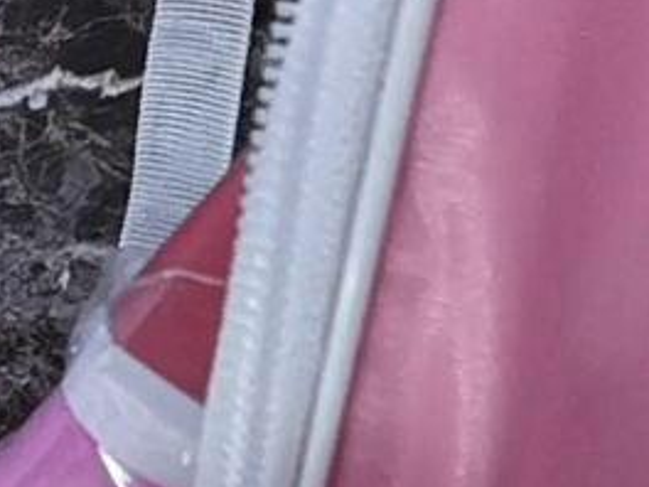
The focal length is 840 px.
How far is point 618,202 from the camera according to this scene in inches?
3.65

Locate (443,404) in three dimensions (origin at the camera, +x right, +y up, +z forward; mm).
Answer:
(13, -17, 89)

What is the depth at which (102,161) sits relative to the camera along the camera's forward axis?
0.154 meters

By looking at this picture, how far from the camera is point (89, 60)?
0.156 m

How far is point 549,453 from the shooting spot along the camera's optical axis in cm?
9.2

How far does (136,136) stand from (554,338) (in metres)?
0.090

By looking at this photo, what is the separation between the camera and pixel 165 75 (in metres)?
0.150

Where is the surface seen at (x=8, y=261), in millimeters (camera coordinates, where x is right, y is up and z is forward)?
(-63, -3, 160)

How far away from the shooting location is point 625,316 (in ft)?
0.306

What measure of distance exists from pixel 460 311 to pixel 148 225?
76 millimetres

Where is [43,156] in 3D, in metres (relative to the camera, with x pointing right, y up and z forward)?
(-0.055, 0.017, 0.159)

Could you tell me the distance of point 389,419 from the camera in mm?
89

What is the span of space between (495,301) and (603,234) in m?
0.015

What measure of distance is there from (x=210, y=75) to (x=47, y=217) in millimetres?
43

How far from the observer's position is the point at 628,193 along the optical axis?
0.093m

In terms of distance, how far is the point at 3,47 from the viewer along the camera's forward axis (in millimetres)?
163
